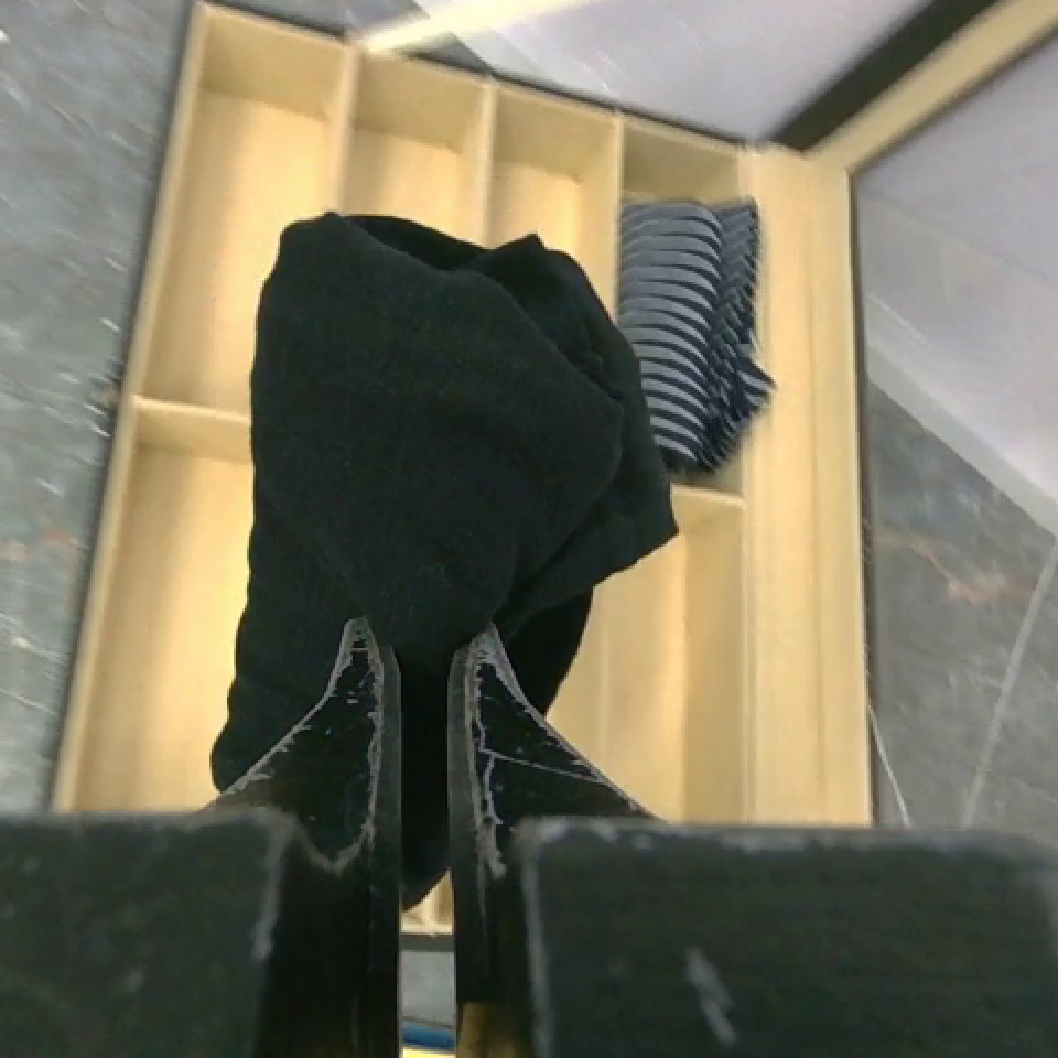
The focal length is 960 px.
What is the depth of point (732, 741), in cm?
35.6
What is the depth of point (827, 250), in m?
0.396
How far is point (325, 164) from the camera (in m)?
0.381
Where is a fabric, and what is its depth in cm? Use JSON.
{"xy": [457, 461], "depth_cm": 13.2}
